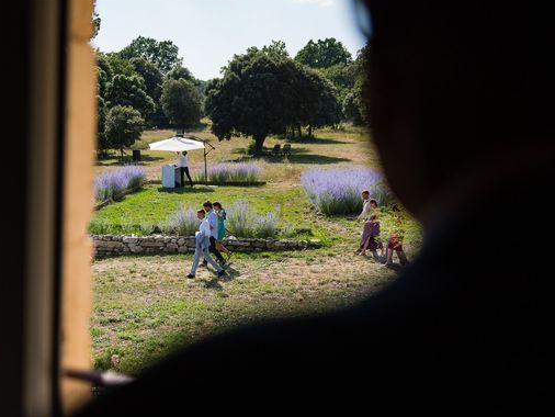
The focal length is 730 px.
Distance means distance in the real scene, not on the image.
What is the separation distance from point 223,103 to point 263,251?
67.3ft

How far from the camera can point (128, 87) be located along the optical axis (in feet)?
120

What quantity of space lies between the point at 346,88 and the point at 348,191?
28393mm

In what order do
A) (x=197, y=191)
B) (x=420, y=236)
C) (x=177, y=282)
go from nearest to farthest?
1. (x=420, y=236)
2. (x=177, y=282)
3. (x=197, y=191)

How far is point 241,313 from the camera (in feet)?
33.8

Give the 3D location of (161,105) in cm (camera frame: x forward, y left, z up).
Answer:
(4662, 742, 658)

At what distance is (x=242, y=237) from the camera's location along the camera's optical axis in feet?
49.4

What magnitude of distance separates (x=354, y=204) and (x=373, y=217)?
4.10 meters

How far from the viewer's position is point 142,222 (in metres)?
16.3

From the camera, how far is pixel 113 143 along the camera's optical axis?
30.8m

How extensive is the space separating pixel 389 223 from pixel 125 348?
935cm

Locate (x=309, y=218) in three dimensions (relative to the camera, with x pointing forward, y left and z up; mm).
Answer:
(17545, -780, -252)

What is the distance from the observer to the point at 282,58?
35.4m

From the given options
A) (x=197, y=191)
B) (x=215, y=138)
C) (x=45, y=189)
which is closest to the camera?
(x=45, y=189)

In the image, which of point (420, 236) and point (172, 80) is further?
point (172, 80)

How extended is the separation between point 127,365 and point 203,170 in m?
18.1

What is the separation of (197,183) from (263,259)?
10.5m

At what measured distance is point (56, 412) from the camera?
1421 millimetres

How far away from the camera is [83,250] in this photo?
65.3 inches

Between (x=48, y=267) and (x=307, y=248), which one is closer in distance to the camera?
(x=48, y=267)

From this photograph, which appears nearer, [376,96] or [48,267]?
[376,96]

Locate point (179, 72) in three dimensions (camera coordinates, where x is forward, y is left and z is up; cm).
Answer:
(5337, 720, 994)

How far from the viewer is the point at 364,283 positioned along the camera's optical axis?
11.9 meters
